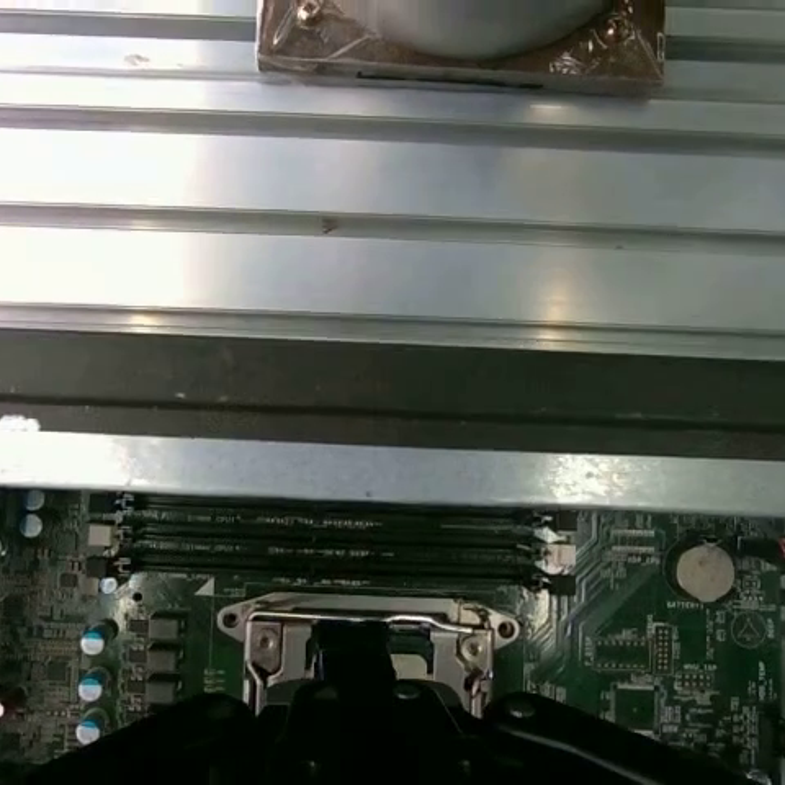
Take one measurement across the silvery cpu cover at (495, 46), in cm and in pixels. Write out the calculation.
True size ~ 15.7 cm
Opposite edges: (259, 46), (663, 46)
Size in the image = 663 - 259 = 404 px
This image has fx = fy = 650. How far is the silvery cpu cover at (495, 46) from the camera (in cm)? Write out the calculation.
Distance from the camera = focal length * true size / size in the image = 650 * 15.7 / 404 = 25.3 cm
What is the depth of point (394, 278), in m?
0.26
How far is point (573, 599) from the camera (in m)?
0.22
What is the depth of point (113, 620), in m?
0.22
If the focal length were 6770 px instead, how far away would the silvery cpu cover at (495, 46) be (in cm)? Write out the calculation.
Distance from the camera = focal length * true size / size in the image = 6770 * 15.7 / 404 = 263.1 cm
